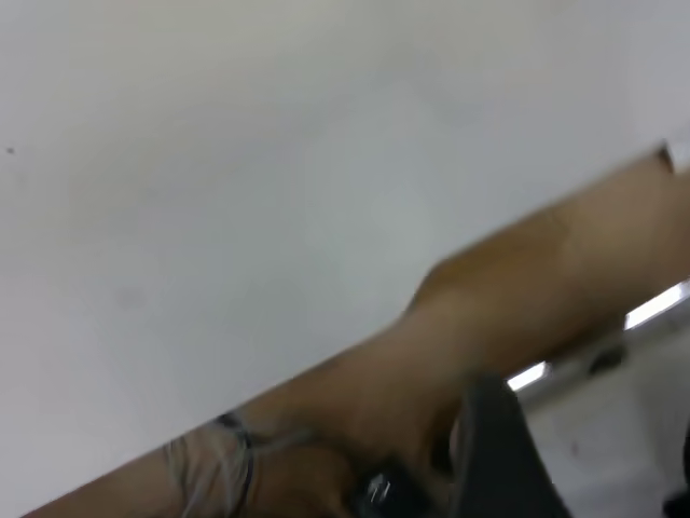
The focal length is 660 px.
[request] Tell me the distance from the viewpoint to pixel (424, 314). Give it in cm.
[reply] ~45.8 cm.
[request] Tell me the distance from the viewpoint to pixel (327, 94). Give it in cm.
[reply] ~47.3 cm.
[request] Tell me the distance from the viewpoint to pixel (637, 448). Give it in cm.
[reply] ~44.7 cm.
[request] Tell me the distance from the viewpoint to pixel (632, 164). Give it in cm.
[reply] ~46.8 cm.
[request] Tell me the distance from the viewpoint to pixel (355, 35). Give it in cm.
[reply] ~47.7 cm.
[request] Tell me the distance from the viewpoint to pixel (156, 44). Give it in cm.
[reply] ~47.8 cm.
